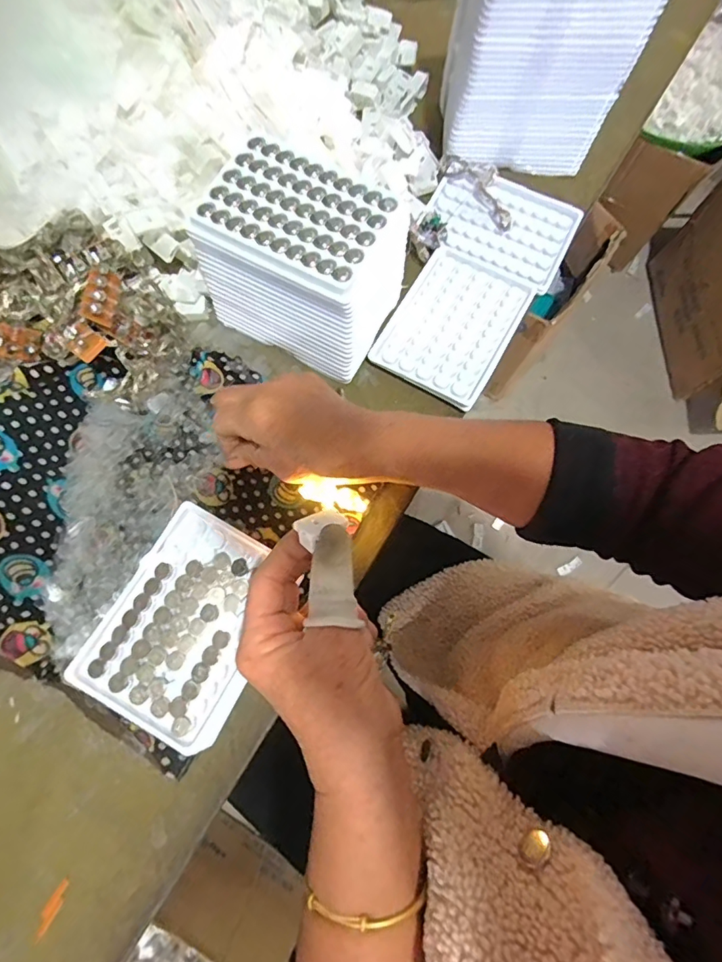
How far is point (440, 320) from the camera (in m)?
0.407
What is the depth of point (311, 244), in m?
0.325
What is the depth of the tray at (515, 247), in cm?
44.4
